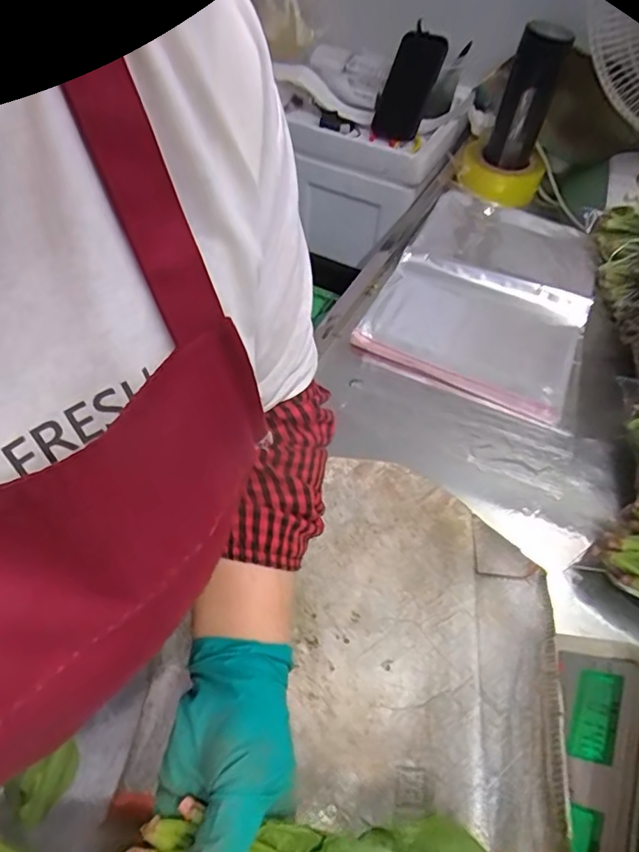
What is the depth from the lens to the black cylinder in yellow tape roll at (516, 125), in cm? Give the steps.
Edges: (567, 29), (482, 201)
True size across the line of sight: about 28.6 cm
Size in the image = sqrt((567 - 482)^2 + (201 - 29)^2) = 192 px
Focal length: about 540 px
Distance from the camera = focal length * true size / size in the image = 540 * 28.6 / 192 = 80.4 cm
